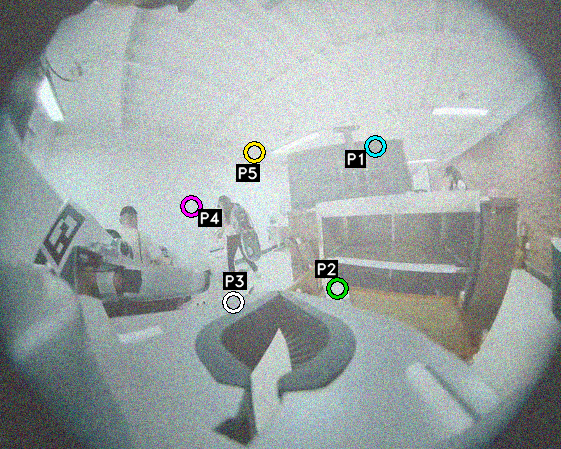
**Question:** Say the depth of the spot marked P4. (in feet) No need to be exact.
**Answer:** 7 feet.

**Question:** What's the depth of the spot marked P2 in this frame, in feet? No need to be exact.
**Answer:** 2 feet.

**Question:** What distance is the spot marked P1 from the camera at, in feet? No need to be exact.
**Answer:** 3 feet.

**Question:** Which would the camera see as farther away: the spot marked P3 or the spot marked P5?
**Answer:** The spot marked P5.

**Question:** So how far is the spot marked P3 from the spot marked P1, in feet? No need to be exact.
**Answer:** 5 feet.

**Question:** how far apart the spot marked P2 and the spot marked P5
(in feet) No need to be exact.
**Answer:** 12 feet.

